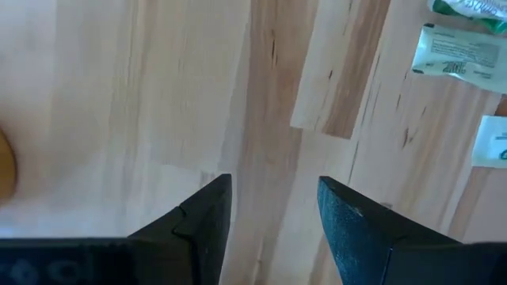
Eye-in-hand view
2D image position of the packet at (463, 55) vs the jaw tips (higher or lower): higher
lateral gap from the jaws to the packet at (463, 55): 13 centimeters to the right
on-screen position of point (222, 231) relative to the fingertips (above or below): below
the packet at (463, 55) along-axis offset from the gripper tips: 8 centimeters
